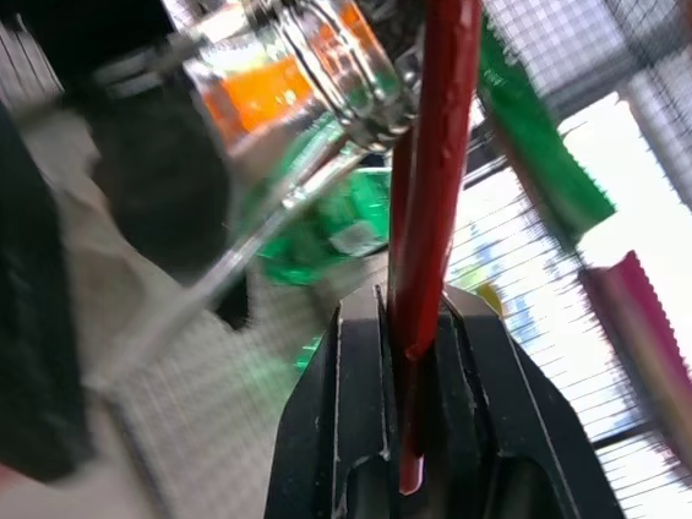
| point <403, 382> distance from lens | 75 mm |
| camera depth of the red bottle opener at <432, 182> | 61 mm |
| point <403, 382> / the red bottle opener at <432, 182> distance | 32 mm |
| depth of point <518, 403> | 64 mm |
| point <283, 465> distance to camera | 62 mm |
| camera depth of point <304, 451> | 62 mm |
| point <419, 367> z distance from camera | 74 mm |
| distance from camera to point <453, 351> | 72 mm |
